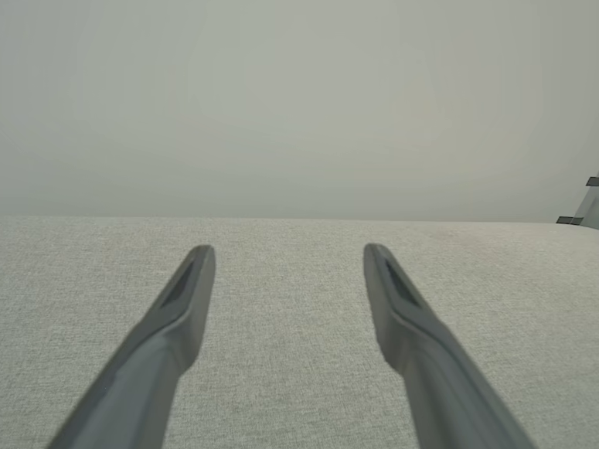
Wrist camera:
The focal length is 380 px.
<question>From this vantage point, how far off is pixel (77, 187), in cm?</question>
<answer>roughly 62.1 centimetres</answer>
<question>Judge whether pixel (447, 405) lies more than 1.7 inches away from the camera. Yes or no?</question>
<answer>yes</answer>
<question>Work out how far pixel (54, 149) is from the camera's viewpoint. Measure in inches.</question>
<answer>roughly 23.0 inches</answer>
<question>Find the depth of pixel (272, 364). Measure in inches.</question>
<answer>roughly 10.0 inches</answer>
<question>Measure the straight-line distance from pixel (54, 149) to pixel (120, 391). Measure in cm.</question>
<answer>roughly 65.6 centimetres</answer>
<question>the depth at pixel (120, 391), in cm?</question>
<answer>roughly 6.1 centimetres</answer>
